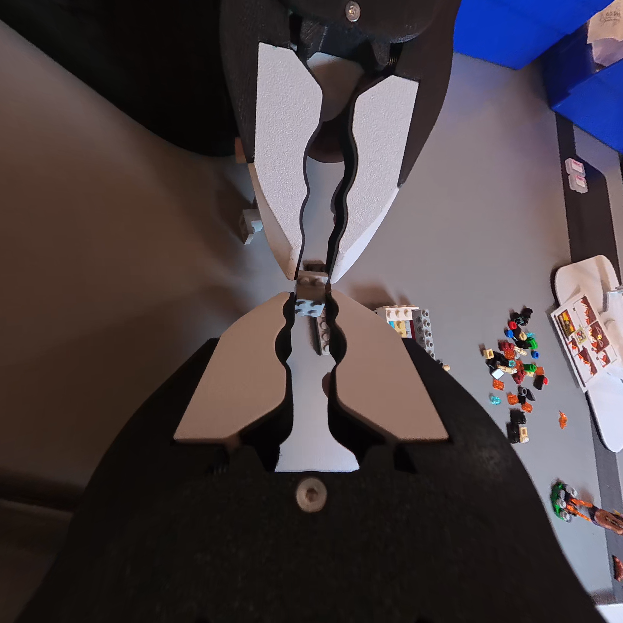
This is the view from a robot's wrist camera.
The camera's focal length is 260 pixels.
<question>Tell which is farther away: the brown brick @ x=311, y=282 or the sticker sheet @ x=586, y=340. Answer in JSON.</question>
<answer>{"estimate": "sticker sheet"}</answer>
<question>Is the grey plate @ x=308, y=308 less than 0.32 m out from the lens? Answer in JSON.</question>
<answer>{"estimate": true}</answer>
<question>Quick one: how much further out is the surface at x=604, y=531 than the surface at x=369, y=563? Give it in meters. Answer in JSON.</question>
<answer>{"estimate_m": 0.238}</answer>
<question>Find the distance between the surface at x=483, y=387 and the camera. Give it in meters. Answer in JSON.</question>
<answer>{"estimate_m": 0.240}</answer>
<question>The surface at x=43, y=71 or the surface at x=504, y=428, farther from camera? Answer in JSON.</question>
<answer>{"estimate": "surface at x=504, y=428"}</answer>
